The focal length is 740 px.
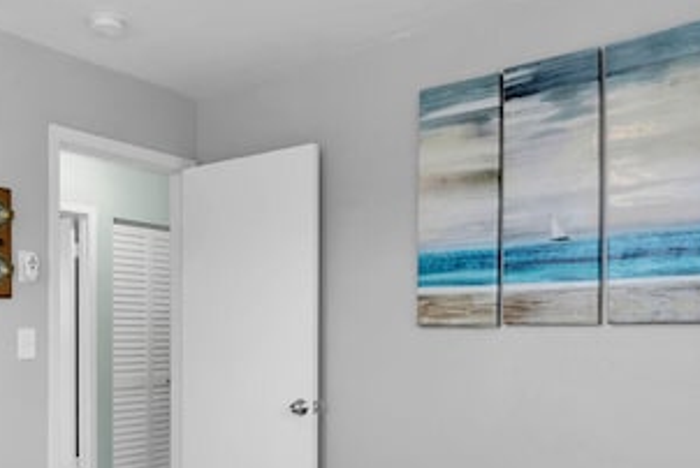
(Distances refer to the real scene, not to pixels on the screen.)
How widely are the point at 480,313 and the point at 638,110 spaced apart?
834mm

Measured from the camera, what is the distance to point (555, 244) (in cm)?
277

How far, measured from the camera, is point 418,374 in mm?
3045

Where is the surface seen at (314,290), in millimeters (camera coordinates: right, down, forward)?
(-162, 247, 3211)

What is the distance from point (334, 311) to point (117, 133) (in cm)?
128

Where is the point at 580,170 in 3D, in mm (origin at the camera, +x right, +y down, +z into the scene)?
(749, -196, 2758)

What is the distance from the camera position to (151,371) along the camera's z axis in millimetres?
5135

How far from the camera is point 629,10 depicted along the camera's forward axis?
9.13ft

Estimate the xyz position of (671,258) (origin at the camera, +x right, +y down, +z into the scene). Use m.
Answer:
(0.98, 0.10, 2.58)

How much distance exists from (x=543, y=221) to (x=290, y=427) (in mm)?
1315

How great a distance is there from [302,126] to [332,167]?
0.87 ft

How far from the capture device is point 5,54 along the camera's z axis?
9.44 ft

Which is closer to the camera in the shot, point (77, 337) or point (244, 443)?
point (244, 443)

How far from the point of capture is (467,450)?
9.52 feet

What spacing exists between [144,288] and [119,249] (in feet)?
1.17

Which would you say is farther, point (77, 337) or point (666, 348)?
point (77, 337)

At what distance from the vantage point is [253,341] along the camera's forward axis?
131 inches

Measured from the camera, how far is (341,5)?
9.57 ft

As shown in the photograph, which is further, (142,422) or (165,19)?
(142,422)

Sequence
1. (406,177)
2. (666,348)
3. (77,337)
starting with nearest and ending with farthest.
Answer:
(666,348) < (406,177) < (77,337)

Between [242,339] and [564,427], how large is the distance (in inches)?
55.2

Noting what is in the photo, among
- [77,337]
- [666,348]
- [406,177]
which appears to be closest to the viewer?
[666,348]

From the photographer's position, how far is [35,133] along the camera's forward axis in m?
2.96
